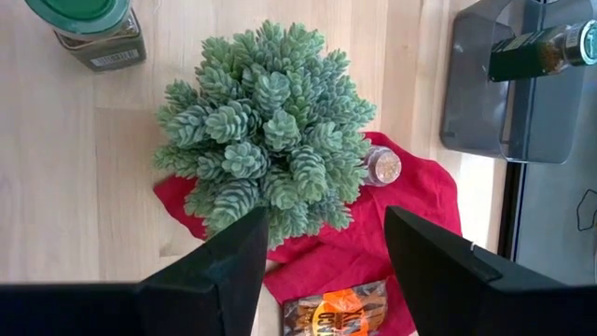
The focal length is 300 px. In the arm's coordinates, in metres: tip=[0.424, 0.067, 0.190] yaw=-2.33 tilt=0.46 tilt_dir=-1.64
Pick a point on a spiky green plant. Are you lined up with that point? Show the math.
Spiky green plant: at (268, 141)
Going straight down, the gripper lands at: (278, 195)
Offset right in the image ~ -0.004 m
Offset up in the image ~ 0.029 m
Image right, in the arm's axes = (cos(yaw), sin(yaw)) = (cos(-2.33), sin(-2.33)) = (-0.688, -0.725)
Image up, in the arm's axes = (-sin(yaw), cos(yaw)) = (0.725, -0.688)
Move = offset right * image right + offset up * image up = -0.004 * (-0.688, -0.725) + 0.029 * (0.725, -0.688) = (0.024, -0.017) m
New position = tip + move = (0.424, 0.067) + (0.024, -0.017) = (0.448, 0.050) m
Length of the move = sqrt(0.024**2 + (-0.017)**2) = 0.029 m
Lined up (within 0.02 m)? 0.029 >= 0.02, so no
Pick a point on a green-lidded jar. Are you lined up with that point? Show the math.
Green-lidded jar: at (537, 54)
Going straight down, the gripper lands at: (278, 195)
Offset right in the image ~ 0.331 m
Offset up in the image ~ 0.134 m
Image right, in the arm's axes = (cos(yaw), sin(yaw)) = (cos(-2.33), sin(-2.33)) = (-0.688, -0.725)
Image up, in the arm's axes = (-sin(yaw), cos(yaw)) = (0.725, -0.688)
Move = offset right * image right + offset up * image up = 0.331 * (-0.688, -0.725) + 0.134 * (0.725, -0.688) = (-0.131, -0.332) m
New position = tip + move = (0.424, 0.067) + (-0.131, -0.332) = (0.293, -0.265) m
Length of the move = sqrt((-0.131)**2 + (-0.332)**2) = 0.357 m
Lined up (within 0.02 m)? 0.357 >= 0.02, so no
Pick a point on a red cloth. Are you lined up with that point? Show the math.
Red cloth: at (337, 260)
Going straight down, the gripper lands at: (278, 195)
Offset right in the image ~ 0.104 m
Offset up in the image ~ -0.095 m
Image right, in the arm's axes = (cos(yaw), sin(yaw)) = (cos(-2.33), sin(-2.33)) = (-0.688, -0.725)
Image up, in the arm's axes = (-sin(yaw), cos(yaw)) = (0.725, -0.688)
Move = offset right * image right + offset up * image up = 0.104 * (-0.688, -0.725) + (-0.095) * (0.725, -0.688) = (-0.140, -0.010) m
New position = tip + move = (0.424, 0.067) + (-0.140, -0.010) = (0.284, 0.057) m
Length of the move = sqrt((-0.140)**2 + (-0.010)**2) = 0.140 m
Lined up (within 0.02 m)? 0.140 >= 0.02, so no
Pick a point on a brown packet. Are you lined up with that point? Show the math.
Brown packet: at (345, 312)
Going straight down, the gripper lands at: (278, 195)
Offset right in the image ~ 0.119 m
Offset up in the image ~ -0.159 m
Image right, in the arm's axes = (cos(yaw), sin(yaw)) = (cos(-2.33), sin(-2.33)) = (-0.688, -0.725)
Image up, in the arm's axes = (-sin(yaw), cos(yaw)) = (0.725, -0.688)
Move = offset right * image right + offset up * image up = 0.119 * (-0.688, -0.725) + (-0.159) * (0.725, -0.688) = (-0.197, 0.023) m
New position = tip + move = (0.424, 0.067) + (-0.197, 0.023) = (0.227, 0.090) m
Length of the move = sqrt((-0.197)**2 + 0.023**2) = 0.198 m
Lined up (within 0.02 m)? 0.198 >= 0.02, so no
